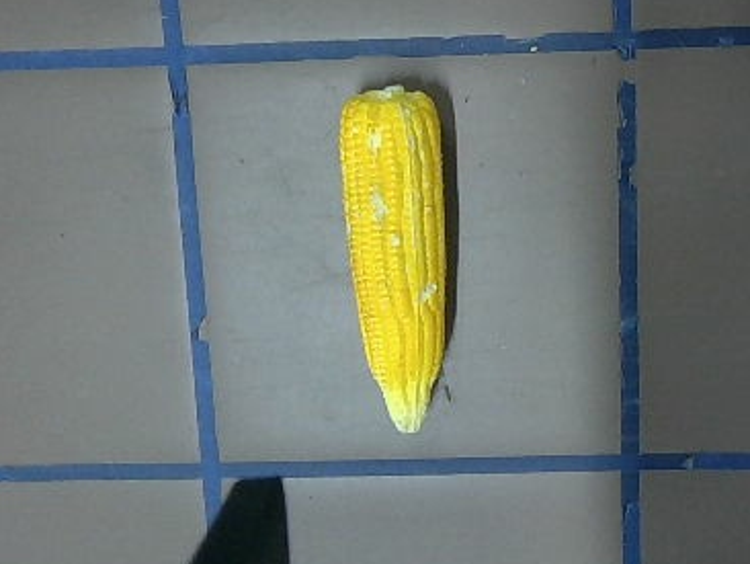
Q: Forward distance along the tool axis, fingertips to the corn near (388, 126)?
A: 0.310 m.
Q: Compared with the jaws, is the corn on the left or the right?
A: Left.
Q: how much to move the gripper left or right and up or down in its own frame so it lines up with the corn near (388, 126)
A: Left by 0.067 m, up by 0.037 m.
